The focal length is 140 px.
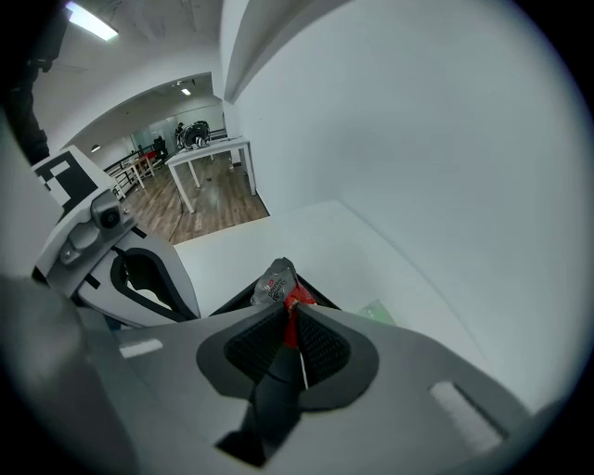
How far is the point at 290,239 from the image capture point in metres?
0.295

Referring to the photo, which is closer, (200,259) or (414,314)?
(414,314)

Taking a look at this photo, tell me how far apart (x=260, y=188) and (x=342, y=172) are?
1.446 metres

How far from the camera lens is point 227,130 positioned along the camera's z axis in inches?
96.82

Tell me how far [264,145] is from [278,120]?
0.430m

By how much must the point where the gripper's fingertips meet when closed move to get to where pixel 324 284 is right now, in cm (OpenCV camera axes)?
(5.9, 3.1, 11.8)

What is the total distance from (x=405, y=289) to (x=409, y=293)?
0.012 meters

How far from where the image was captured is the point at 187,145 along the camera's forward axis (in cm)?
143.1

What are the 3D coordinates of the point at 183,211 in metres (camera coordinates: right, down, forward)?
(-1.716, -0.365, 1.840)

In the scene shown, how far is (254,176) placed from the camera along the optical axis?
5.893 ft

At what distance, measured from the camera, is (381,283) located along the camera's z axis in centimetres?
22.0

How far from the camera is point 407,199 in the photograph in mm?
225

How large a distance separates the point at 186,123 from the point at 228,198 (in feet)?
12.281

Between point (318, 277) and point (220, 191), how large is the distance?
2503mm

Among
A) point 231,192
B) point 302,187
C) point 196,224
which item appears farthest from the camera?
point 231,192

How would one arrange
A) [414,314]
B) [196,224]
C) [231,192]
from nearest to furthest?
[414,314] < [196,224] < [231,192]

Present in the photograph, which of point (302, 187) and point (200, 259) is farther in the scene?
point (302, 187)

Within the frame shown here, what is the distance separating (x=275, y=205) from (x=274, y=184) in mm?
213

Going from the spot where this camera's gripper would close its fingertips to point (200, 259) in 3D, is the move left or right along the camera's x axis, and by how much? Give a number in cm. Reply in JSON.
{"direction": "left", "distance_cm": 18.5}

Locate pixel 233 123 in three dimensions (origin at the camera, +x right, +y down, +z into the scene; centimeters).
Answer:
(-124.7, -230.9, 233.4)

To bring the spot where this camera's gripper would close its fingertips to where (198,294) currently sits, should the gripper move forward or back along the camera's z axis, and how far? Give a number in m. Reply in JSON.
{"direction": "forward", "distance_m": 0.098}

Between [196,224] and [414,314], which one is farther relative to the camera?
[196,224]

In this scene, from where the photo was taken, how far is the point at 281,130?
2.078 feet

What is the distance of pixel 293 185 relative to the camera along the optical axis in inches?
27.92

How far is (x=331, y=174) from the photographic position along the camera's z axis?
41.3cm

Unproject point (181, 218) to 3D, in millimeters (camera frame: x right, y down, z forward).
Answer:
(-1624, -232, 1709)

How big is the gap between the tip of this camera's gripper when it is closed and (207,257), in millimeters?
229
